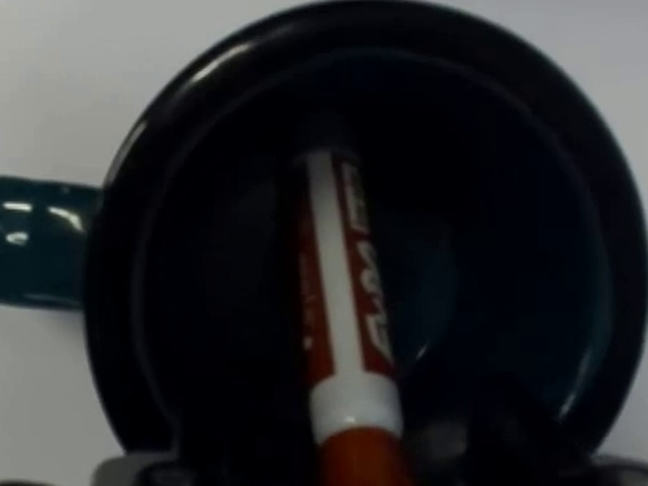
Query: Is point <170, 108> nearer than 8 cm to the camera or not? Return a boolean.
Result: False
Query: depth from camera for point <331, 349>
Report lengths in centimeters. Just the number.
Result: 18.4
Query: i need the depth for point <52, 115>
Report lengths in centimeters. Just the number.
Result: 24.9
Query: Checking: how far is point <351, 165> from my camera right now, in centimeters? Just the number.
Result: 22.1
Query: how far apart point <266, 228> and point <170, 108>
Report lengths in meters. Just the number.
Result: 0.064
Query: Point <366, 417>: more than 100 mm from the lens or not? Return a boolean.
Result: True
